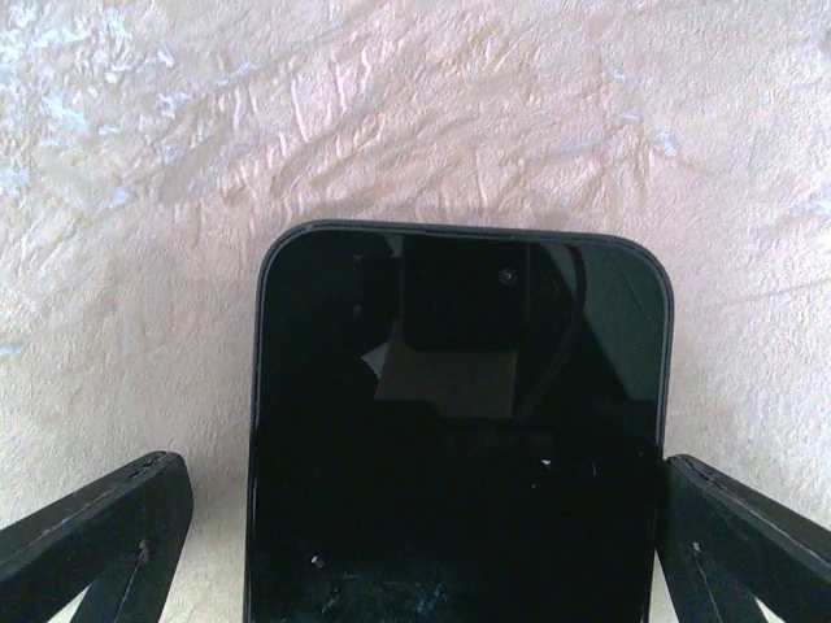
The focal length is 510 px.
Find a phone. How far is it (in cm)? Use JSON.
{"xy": [460, 401], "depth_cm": 9.3}
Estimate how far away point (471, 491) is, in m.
0.093
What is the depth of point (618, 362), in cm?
9.2
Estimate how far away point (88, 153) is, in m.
0.097
